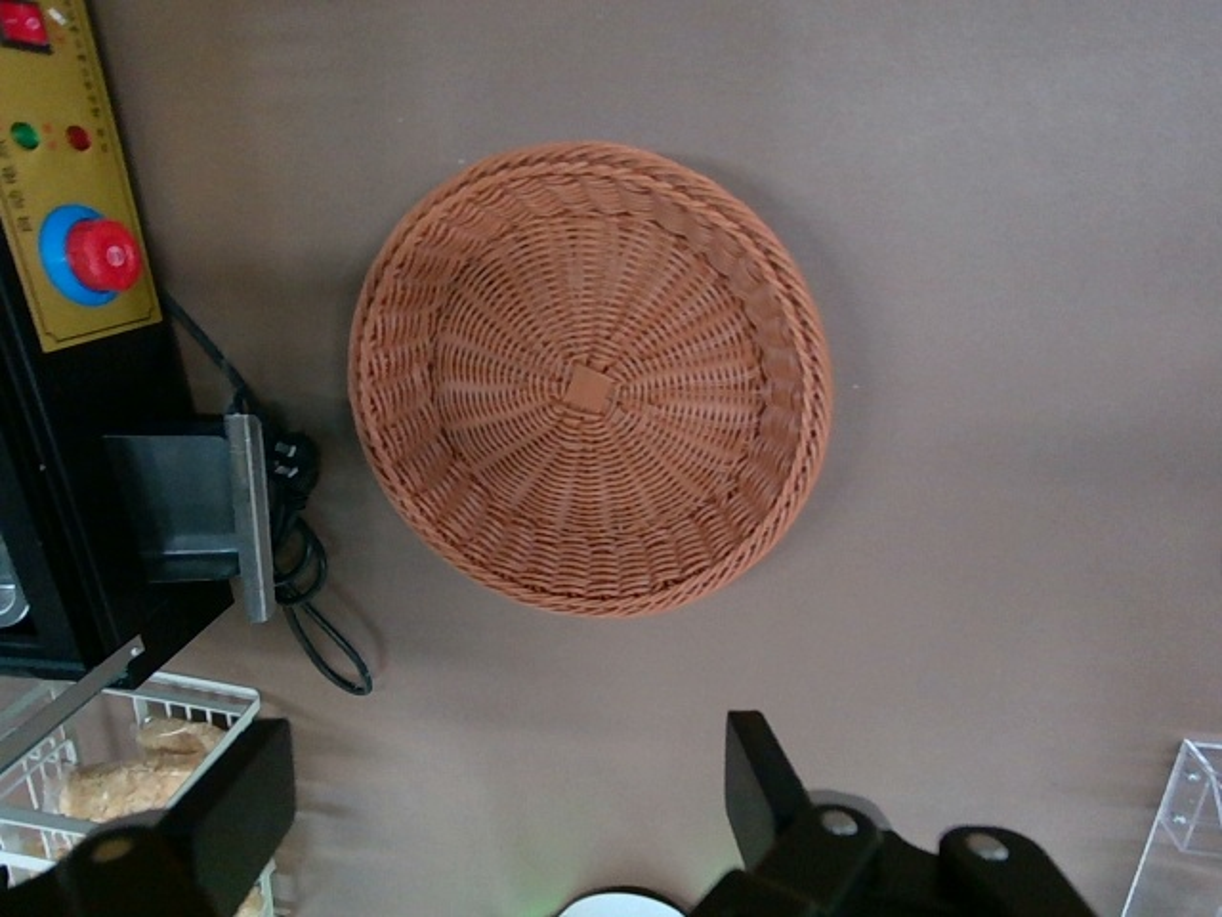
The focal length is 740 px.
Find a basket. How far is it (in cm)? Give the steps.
Position in the image: (592, 373)
Edge pixels: (350, 380), (829, 380)
Size in the image = 829 - 350 = 479 px
Physical size ≈ 28.9 cm
Depth = focal length · physical size / size in the image = 740 · 28.9 / 479 = 44.6 cm
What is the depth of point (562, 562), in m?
0.52
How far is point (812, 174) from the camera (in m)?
0.43
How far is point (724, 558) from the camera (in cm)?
47.3
